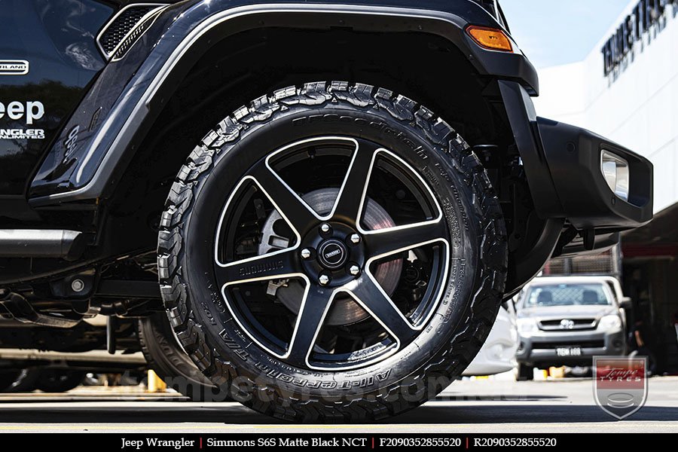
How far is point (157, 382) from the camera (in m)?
12.547
